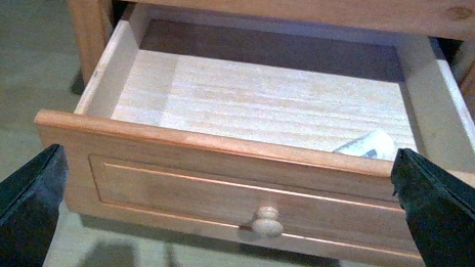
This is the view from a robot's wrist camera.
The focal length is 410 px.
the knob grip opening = 22 mm
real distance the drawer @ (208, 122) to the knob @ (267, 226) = 161 mm
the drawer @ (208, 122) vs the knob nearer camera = the knob
